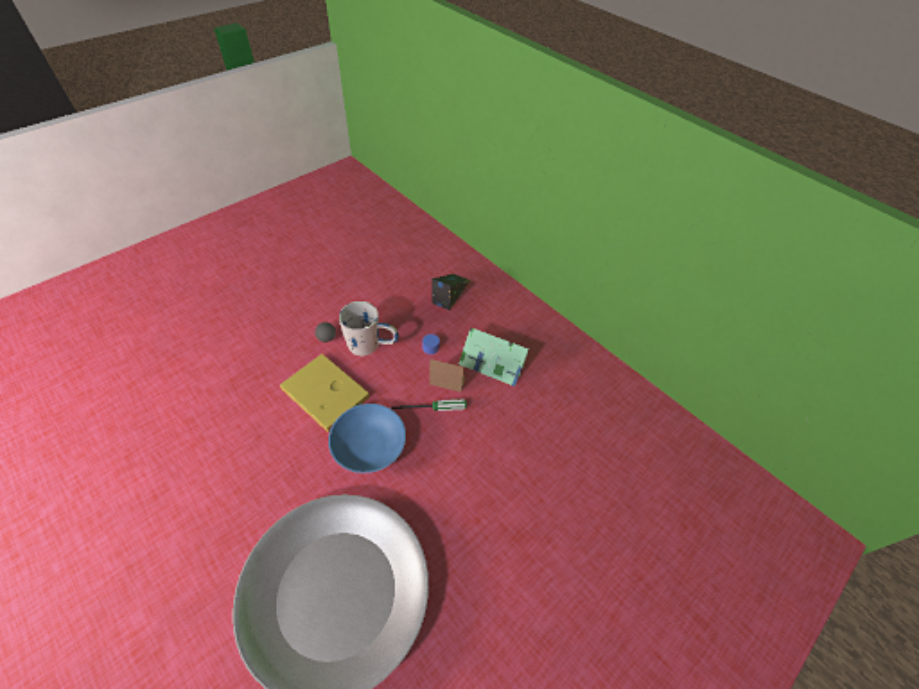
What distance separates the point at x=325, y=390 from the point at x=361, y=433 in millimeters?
112 mm
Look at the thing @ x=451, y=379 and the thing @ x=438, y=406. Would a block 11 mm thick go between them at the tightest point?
yes
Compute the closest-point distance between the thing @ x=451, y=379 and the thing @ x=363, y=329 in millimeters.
92 mm
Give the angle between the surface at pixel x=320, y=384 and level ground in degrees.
1°
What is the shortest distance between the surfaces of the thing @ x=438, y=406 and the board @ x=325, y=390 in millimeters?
50 mm
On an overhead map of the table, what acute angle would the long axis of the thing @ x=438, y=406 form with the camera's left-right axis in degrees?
5°
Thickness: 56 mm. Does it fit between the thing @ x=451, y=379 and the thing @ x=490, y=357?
no
